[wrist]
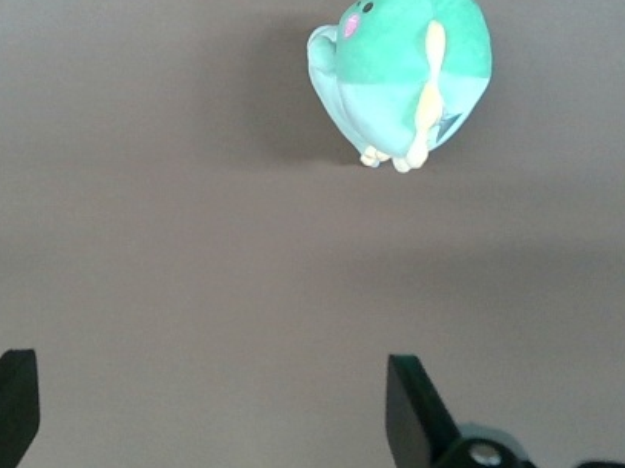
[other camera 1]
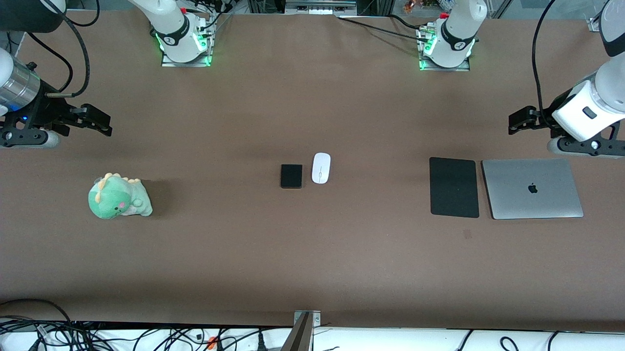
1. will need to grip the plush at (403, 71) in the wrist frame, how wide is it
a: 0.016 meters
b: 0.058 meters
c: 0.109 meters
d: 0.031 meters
c
